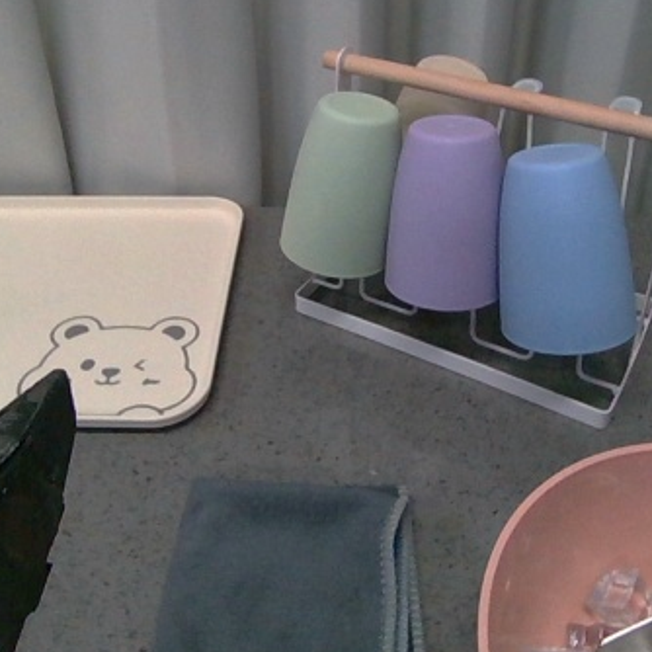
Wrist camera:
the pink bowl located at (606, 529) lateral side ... right
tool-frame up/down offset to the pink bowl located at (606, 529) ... down 21.8 cm
